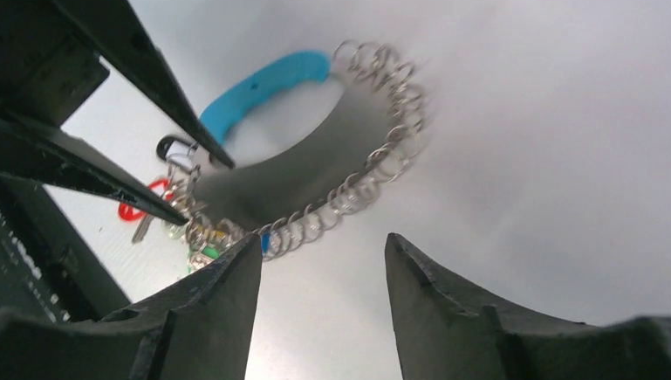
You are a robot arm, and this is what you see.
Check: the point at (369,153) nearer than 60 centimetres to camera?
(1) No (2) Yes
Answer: (2) Yes
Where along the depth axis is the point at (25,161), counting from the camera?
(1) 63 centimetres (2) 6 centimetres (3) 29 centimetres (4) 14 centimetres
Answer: (4) 14 centimetres
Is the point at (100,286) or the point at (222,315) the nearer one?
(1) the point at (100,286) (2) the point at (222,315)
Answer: (2) the point at (222,315)
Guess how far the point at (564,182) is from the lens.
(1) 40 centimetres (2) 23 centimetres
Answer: (2) 23 centimetres
